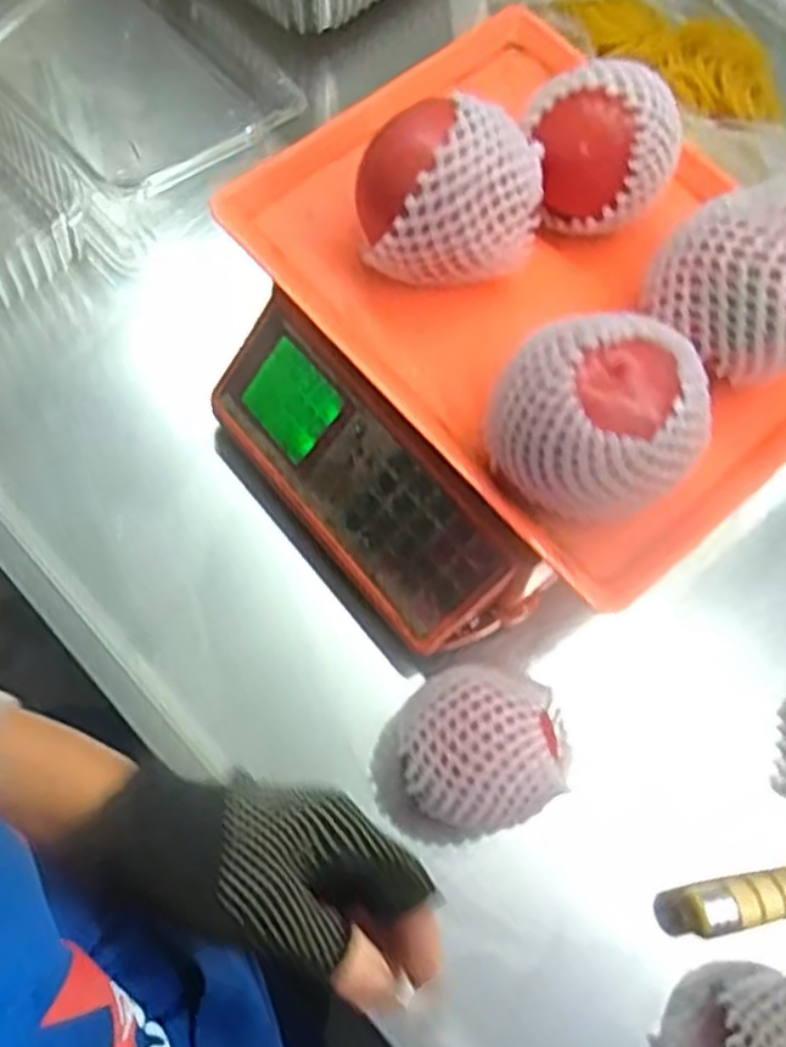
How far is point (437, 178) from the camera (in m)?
0.388
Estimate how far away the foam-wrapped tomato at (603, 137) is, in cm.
43.4
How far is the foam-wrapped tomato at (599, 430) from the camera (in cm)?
39.1
